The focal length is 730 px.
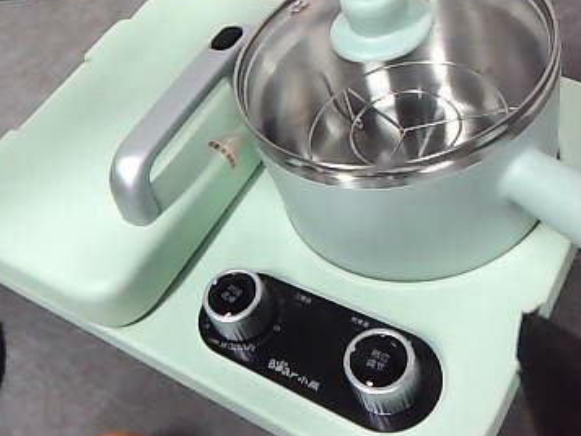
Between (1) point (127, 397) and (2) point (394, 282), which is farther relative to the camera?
(1) point (127, 397)

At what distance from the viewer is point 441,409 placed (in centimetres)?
34.0

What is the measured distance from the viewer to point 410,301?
0.377 meters

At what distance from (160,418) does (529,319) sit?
0.346 m

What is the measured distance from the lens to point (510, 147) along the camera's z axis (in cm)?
32.2

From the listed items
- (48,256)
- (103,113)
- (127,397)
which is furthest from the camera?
(103,113)

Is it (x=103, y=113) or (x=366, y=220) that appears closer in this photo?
(x=366, y=220)

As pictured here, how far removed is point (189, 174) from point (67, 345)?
15.6 cm

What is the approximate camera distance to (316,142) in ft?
1.217

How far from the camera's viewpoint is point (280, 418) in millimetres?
358

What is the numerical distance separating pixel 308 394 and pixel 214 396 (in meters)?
0.055

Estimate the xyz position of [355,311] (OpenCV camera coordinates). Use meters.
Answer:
(0.033, 0.047, 0.379)

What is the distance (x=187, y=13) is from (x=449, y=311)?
299mm

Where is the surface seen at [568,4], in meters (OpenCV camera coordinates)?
(0.212, -0.163, 0.560)

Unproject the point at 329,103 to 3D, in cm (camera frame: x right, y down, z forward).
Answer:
(2.1, -6.2, 39.0)

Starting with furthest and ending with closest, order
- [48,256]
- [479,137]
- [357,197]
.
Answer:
1. [48,256]
2. [357,197]
3. [479,137]

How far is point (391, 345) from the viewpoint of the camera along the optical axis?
344 mm

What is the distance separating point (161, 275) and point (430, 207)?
15.8cm

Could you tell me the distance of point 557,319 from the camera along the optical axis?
41.2 cm

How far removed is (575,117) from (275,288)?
19.5 centimetres

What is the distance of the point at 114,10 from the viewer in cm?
73.2

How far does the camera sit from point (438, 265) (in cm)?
37.0

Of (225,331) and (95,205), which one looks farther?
(95,205)
